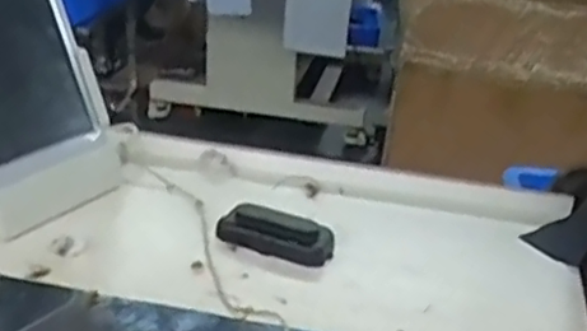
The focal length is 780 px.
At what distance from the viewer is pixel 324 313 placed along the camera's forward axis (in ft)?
2.121

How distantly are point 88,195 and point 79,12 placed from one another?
1.840 metres

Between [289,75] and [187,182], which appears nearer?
[187,182]

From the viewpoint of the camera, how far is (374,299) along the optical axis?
0.656 meters

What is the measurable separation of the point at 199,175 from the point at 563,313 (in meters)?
0.389

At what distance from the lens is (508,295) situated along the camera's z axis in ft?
2.245

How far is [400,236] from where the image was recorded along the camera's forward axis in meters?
0.744

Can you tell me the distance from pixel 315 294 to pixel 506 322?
0.166 m

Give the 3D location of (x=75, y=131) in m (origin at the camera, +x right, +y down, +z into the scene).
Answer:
(-0.215, -0.033, 0.767)

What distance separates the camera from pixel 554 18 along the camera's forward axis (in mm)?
2115

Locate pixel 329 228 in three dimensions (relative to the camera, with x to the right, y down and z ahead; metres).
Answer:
(0.033, 0.060, 0.728)

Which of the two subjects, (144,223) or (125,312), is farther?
(144,223)

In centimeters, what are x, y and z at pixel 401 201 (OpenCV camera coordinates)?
(11.5, 3.9, 82.8)

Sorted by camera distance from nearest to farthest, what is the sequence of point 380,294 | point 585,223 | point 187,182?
point 380,294, point 585,223, point 187,182

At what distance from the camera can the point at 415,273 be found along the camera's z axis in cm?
69.1

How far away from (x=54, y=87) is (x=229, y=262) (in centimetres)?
24.5

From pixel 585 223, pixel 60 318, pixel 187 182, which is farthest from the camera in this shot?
pixel 187 182

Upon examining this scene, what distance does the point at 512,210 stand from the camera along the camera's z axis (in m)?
0.806

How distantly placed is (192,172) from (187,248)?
131 millimetres

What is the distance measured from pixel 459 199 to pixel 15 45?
462 millimetres

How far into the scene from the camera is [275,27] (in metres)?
2.636

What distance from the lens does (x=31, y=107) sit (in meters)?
0.729

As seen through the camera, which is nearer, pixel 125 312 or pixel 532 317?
pixel 125 312
